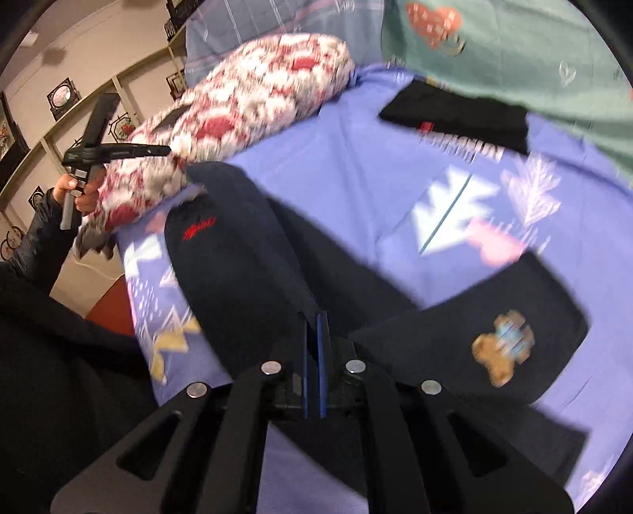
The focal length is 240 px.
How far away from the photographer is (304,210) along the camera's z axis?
0.329 m

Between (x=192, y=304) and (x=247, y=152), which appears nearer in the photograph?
(x=192, y=304)

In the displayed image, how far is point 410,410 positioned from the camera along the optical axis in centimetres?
6.4

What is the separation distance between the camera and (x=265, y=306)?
0.720 feet

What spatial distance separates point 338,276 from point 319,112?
0.486 meters

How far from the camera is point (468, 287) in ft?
0.663

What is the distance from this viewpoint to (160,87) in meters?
1.482

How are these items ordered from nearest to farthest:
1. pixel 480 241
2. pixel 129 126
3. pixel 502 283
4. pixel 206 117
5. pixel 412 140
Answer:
pixel 502 283, pixel 480 241, pixel 412 140, pixel 206 117, pixel 129 126

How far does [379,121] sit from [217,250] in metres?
0.371

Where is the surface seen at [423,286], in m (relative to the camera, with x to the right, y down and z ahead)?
(0.105, 0.028, 0.216)

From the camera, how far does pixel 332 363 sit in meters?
0.082

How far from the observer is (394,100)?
37.7cm

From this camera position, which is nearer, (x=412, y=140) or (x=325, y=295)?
(x=325, y=295)

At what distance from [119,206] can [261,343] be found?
41.1 centimetres

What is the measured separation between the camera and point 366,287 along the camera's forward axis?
214mm

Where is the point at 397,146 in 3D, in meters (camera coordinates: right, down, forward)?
(0.137, -0.183, 0.352)

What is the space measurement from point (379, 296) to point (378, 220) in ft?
0.348

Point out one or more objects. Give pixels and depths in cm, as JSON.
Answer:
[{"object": "pants", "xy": [245, 269], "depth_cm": 25.3}]
